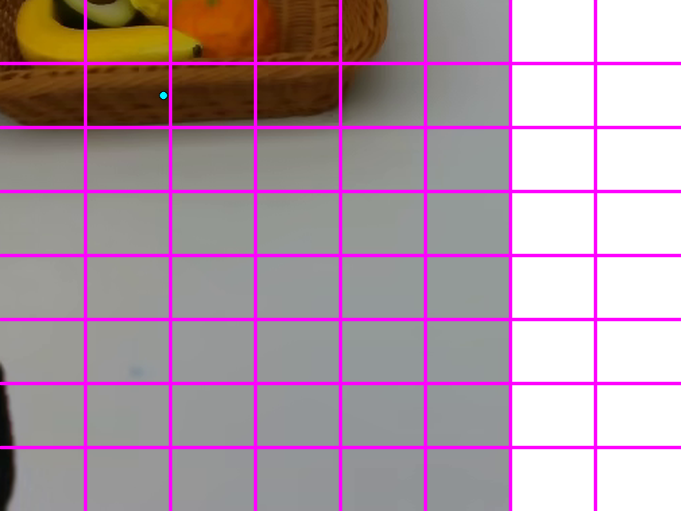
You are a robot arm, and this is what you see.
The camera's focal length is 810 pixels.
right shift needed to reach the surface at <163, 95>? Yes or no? no
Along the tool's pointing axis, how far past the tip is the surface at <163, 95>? 41.3 cm
